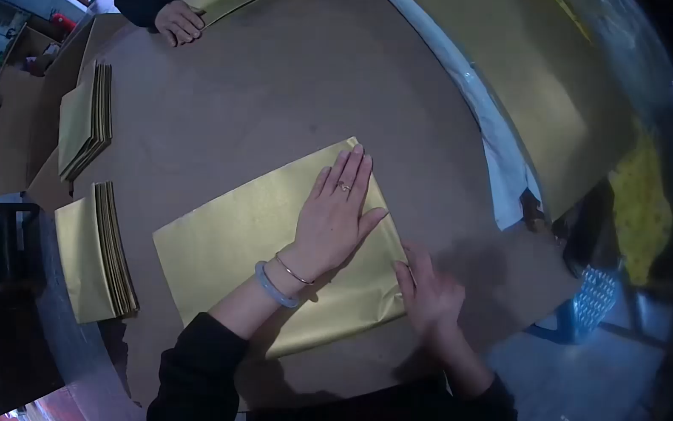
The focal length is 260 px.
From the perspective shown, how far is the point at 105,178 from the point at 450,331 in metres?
0.64

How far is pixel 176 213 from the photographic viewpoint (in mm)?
353

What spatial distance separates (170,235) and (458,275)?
434mm

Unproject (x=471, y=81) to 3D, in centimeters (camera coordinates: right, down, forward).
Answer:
(19.6, -18.5, 30.2)

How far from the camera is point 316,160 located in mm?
346

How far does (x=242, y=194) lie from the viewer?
0.35 metres

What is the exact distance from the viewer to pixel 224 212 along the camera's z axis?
0.34m

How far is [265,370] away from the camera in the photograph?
1.053ft

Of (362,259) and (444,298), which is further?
(362,259)

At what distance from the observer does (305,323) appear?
319 millimetres

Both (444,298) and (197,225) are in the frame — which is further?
(197,225)

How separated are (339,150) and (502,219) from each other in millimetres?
255

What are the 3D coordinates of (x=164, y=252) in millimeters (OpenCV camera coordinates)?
(-268, 62, 341)

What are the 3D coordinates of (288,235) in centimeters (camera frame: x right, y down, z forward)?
(-6.1, 3.1, 32.7)

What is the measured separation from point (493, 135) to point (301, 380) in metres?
0.45

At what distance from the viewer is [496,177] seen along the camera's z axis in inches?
12.72

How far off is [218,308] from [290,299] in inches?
3.30

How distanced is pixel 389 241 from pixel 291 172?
6.21 inches

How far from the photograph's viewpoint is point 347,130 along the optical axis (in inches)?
13.71

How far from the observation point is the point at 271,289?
26.1 cm
